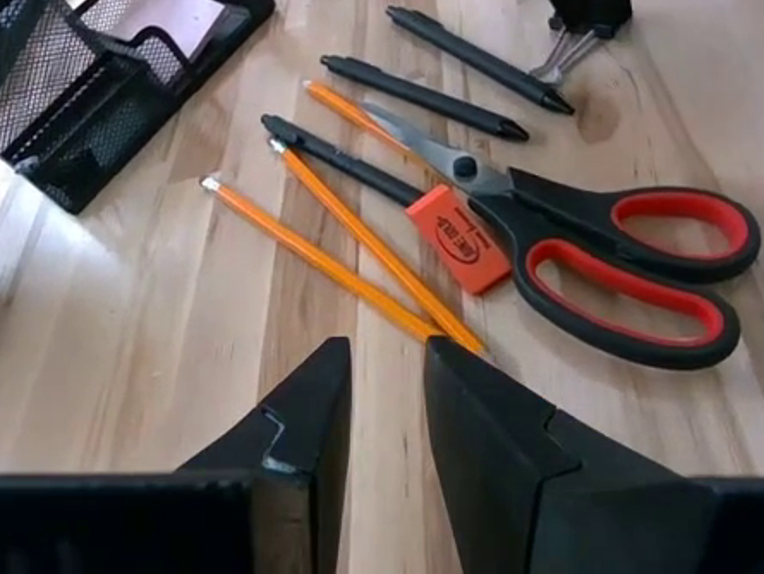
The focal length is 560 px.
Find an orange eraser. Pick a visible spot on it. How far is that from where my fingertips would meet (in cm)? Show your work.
Where the fingertips would meet: at (398, 367), depth ≈ 11.0 cm
Orange eraser: at (457, 238), depth ≈ 22.6 cm
Ahead = object depth − fingertip depth = 22.6 − 11.0 = 11.6 cm
Right of the fingertips ≈ 3.5 cm
Down from the fingertips ≈ -3.2 cm
Distance = √(ahead² + right² + down²) = √(11.6² + 3.5² + (-3.2)²) = 12.5 cm
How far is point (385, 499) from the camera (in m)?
0.19
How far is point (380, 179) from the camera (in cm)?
26.4
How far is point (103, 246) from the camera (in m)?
0.33
